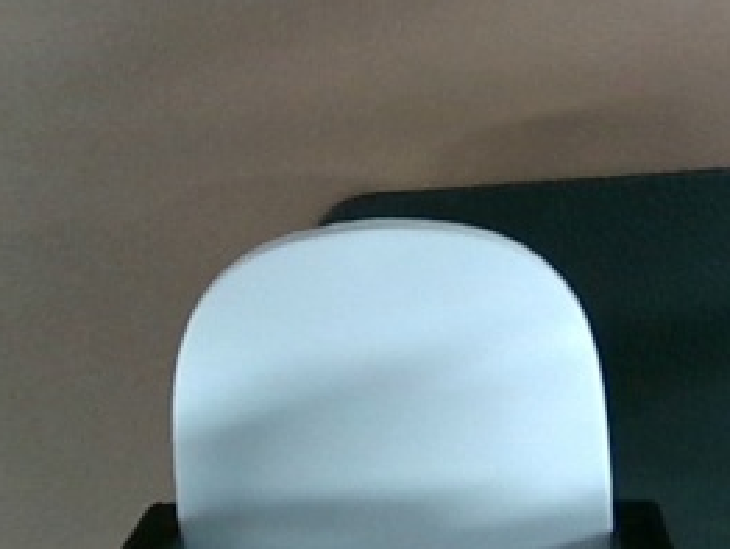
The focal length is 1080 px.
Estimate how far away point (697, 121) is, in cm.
17.8
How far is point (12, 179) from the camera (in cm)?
18.1
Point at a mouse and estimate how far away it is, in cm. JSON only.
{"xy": [394, 494], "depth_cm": 14.7}
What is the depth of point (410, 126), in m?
0.178
